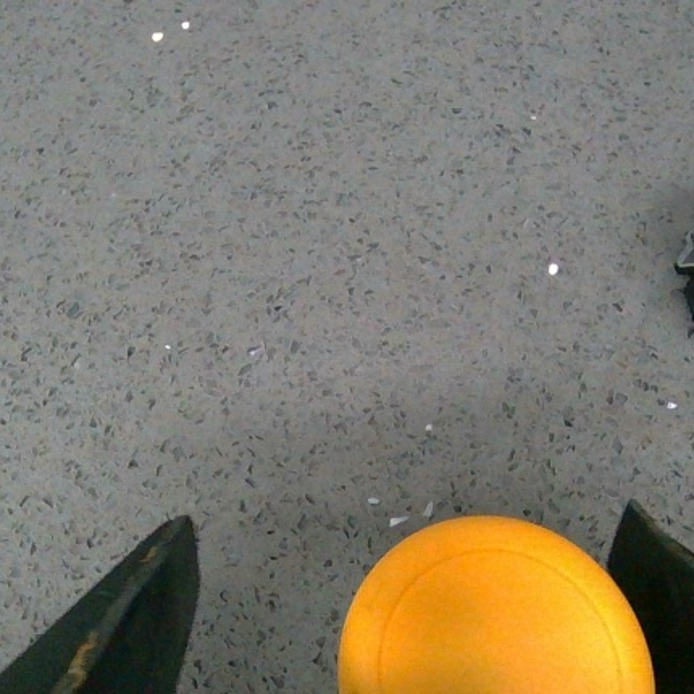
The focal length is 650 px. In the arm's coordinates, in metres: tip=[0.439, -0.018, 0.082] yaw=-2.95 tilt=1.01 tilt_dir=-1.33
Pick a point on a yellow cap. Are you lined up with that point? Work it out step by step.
Yellow cap: pixel (497, 652)
Where the gripper would land, going straight down: (391, 587)
Error right in the picture ~ 0.010 m
Error up in the picture ~ -0.022 m
Picture right, in the arm's axes = (cos(yaw), sin(yaw)) = (cos(-2.95), sin(-2.95)) = (-0.982, -0.190)
Picture up, in the arm's axes = (-sin(yaw), cos(yaw)) = (0.190, -0.982)
Move = error right * picture right + error up * picture up = 0.010 * (-0.982, -0.190) + (-0.022) * (0.190, -0.982) = (-0.014, 0.020) m
New position = tip + move = (0.439, -0.018) + (-0.014, 0.020) = (0.425, 0.002) m
Distance to move = sqrt((-0.014)**2 + 0.020**2) = 0.024 m
Lined up (within 0.02 m)? 0.024 >= 0.02, so no
